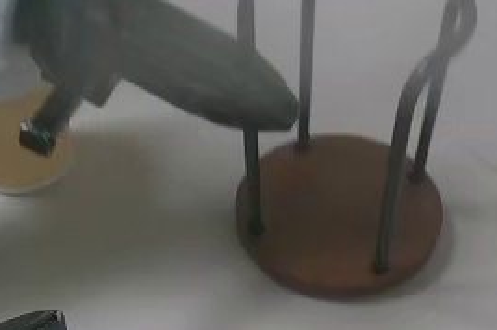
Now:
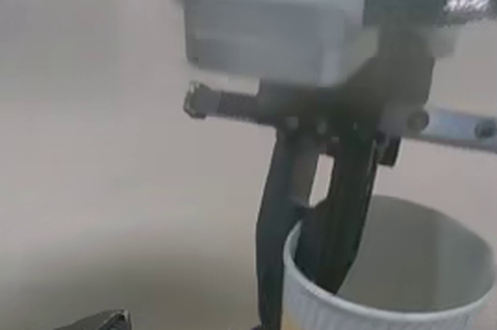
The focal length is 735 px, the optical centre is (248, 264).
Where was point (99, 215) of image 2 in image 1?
out of view
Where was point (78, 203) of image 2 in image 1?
out of view
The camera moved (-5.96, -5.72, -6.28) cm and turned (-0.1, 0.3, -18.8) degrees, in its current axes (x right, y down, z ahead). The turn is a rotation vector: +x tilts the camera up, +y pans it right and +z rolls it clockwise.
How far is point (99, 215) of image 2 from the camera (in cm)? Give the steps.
Same point in image 1: out of view, so can't triangulate
Depth by eye ≈ 44.9 cm
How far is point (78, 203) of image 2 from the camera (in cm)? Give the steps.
Same point in image 1: out of view, so can't triangulate
Depth by eye ≈ 45.3 cm
